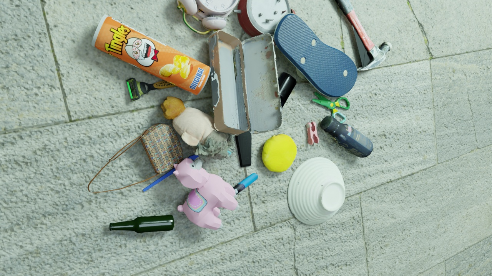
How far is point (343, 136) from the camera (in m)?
0.88
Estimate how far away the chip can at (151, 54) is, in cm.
66.8
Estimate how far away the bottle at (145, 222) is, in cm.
70.8
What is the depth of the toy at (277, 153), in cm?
83.4
